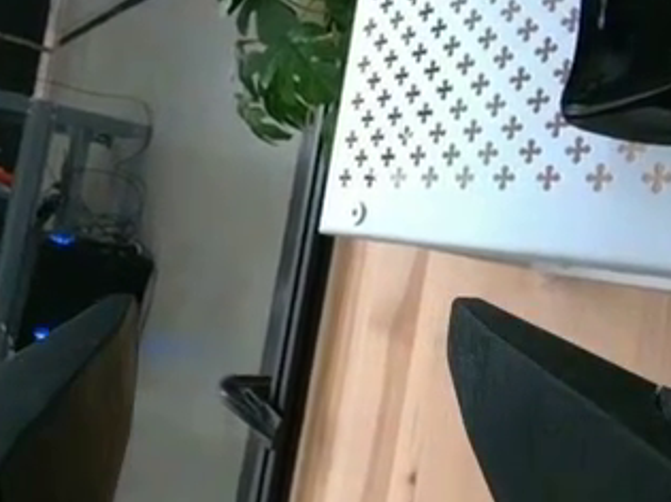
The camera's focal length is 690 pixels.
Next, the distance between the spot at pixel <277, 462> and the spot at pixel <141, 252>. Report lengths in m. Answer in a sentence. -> The actual distance between the spot at pixel <277, 462> and the spot at pixel <141, 252> is close to 2.51 meters.
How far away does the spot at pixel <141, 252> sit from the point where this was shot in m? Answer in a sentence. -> The spot at pixel <141, 252> has a depth from the camera of 2.88 meters.
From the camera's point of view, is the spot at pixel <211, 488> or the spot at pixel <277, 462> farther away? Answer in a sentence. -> Out of the spot at pixel <277, 462> and the spot at pixel <211, 488>, the one further from the camera is the spot at pixel <211, 488>.
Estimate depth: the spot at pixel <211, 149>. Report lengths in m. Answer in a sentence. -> The distance between the lens and the spot at pixel <211, 149> is 2.56 meters.
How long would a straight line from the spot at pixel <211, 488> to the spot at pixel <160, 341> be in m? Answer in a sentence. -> The estimated distance from the spot at pixel <160, 341> to the spot at pixel <211, 488> is 0.67 meters.
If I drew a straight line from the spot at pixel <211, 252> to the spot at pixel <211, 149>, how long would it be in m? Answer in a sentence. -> As the crow flies, the spot at pixel <211, 252> to the spot at pixel <211, 149> is 0.40 meters.
